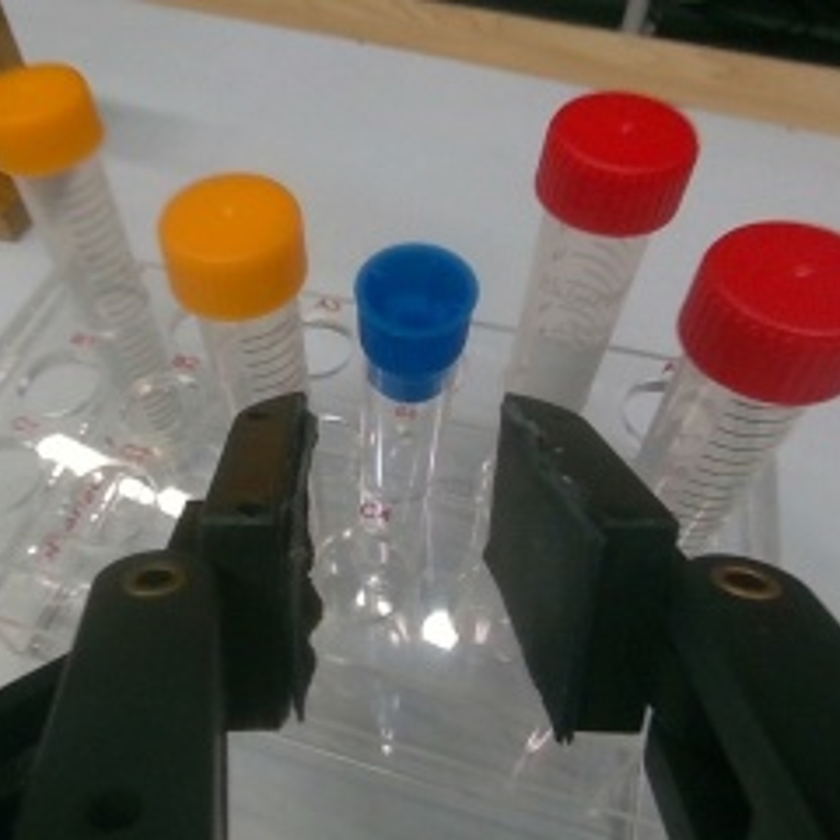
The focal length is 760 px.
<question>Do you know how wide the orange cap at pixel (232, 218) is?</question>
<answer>1.9 centimetres</answer>
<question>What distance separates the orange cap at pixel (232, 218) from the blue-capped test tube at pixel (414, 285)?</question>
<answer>2.7 centimetres</answer>
